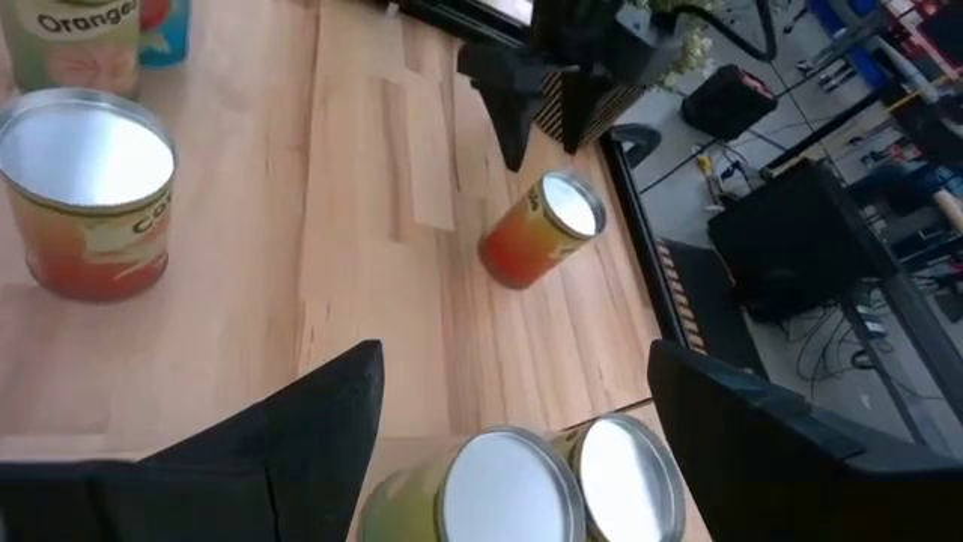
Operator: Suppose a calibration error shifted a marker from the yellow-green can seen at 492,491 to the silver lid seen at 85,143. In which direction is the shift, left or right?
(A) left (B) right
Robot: A
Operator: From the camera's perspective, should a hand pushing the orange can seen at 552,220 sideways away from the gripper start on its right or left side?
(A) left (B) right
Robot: A
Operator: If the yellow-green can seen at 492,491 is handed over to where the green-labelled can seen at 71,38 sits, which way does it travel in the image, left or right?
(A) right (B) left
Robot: B
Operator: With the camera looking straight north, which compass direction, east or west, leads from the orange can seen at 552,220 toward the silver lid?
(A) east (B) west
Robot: B
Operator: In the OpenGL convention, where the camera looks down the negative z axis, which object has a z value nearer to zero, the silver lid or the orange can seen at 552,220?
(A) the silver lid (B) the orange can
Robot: A
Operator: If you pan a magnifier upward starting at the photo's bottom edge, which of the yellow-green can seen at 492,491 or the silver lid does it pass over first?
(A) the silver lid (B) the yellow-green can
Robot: B
